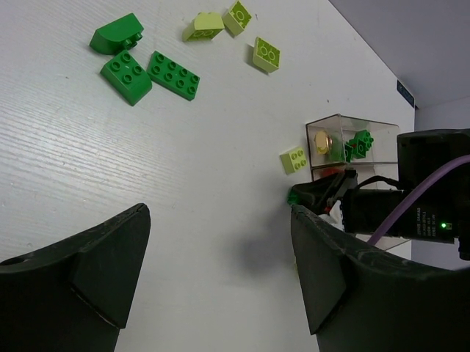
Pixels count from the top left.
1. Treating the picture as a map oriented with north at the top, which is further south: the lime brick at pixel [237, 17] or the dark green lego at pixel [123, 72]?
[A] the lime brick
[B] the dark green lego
B
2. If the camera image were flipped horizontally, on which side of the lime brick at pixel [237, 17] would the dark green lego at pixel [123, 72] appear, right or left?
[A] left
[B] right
B
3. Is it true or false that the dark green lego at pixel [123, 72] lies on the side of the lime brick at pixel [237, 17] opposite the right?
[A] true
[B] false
A
